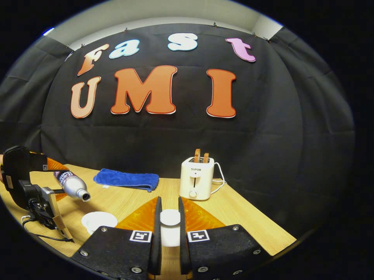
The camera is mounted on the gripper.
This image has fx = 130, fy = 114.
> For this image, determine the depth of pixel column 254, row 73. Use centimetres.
approx. 54.8 centimetres
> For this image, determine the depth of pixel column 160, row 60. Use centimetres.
approx. 57.5 centimetres
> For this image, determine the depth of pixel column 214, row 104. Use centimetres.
approx. 59.1 centimetres
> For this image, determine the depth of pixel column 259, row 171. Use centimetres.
approx. 59.5 centimetres
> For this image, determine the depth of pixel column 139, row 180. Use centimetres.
approx. 56.4 centimetres
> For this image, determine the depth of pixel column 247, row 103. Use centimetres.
approx. 57.6 centimetres
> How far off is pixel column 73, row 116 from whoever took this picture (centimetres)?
approx. 57.4 centimetres
